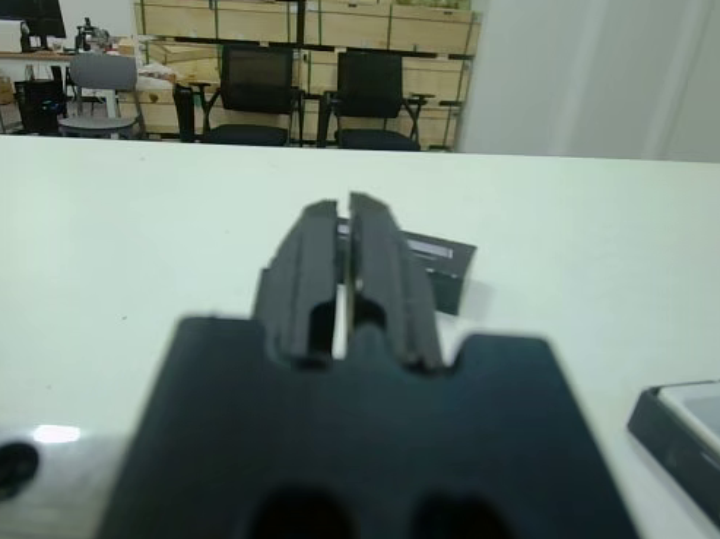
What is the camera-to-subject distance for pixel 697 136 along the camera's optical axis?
8.144ft

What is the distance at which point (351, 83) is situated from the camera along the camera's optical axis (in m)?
2.476

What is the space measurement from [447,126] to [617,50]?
3.360 ft

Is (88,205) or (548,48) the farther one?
(548,48)

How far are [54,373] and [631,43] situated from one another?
10.311 ft

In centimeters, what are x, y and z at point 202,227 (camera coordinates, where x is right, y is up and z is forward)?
(-13.5, 3.6, 36.2)

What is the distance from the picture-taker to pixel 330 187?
498 millimetres

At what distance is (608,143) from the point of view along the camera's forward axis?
2702 millimetres

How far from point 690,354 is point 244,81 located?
269.7cm

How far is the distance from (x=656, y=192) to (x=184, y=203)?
0.585 meters

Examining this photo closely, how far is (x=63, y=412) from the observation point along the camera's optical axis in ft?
0.571

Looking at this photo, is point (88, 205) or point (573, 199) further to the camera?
point (573, 199)

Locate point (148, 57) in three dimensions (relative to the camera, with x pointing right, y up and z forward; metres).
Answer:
(-1.401, 1.402, 2.714)

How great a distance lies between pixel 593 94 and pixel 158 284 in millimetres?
2976

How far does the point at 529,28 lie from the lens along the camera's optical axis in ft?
8.111

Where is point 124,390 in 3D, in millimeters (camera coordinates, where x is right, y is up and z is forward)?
(-103, -53, 187)

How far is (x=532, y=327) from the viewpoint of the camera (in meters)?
0.258

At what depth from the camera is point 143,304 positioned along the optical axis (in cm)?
25.0

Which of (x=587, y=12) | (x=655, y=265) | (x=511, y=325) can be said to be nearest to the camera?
(x=511, y=325)

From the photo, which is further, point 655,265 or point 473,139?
point 473,139

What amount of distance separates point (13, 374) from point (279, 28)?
301.6 cm

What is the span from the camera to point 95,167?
1.682ft

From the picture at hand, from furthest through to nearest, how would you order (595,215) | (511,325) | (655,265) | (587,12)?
(587,12)
(595,215)
(655,265)
(511,325)
